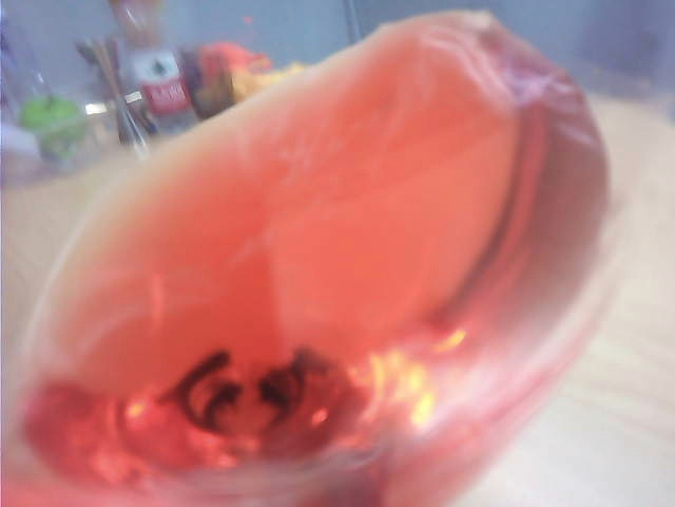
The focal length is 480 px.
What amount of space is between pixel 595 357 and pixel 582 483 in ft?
0.252

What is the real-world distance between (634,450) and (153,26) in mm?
916

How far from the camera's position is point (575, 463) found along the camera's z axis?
203mm

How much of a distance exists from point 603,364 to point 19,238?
0.599 m

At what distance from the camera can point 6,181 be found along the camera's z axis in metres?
0.771

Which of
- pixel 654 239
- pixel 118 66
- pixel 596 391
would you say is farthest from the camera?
pixel 118 66

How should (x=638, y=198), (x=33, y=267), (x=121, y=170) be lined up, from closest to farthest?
(x=638, y=198) → (x=33, y=267) → (x=121, y=170)

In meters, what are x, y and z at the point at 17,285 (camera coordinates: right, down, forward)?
(-0.302, 0.031, 0.446)

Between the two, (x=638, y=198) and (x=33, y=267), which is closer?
(x=638, y=198)

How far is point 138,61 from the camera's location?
82.9 cm

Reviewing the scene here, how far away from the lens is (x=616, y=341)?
0.257 metres

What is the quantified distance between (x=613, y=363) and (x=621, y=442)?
48mm

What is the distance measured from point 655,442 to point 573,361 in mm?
54

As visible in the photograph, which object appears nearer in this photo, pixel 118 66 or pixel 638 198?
pixel 638 198

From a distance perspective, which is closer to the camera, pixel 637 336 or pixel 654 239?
pixel 637 336

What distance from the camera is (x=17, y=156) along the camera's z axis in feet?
2.521

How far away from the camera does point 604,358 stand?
0.249 meters

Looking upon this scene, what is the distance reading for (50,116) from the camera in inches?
30.48

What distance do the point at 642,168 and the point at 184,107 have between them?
2.354 feet

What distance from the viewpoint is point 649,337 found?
0.841 feet

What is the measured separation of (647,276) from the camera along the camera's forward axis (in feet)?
0.985

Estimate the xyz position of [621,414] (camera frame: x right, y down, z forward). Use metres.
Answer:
(0.126, 0.074, 0.219)

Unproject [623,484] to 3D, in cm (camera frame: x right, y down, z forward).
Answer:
(11.2, 9.2, 19.1)
